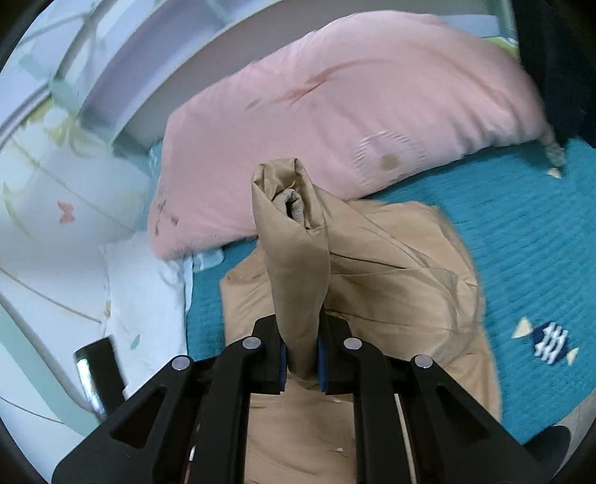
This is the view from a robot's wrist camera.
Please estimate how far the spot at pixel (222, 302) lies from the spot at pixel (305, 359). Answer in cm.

around 44.7 centimeters

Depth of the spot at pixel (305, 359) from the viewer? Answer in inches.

around 3.3 inches

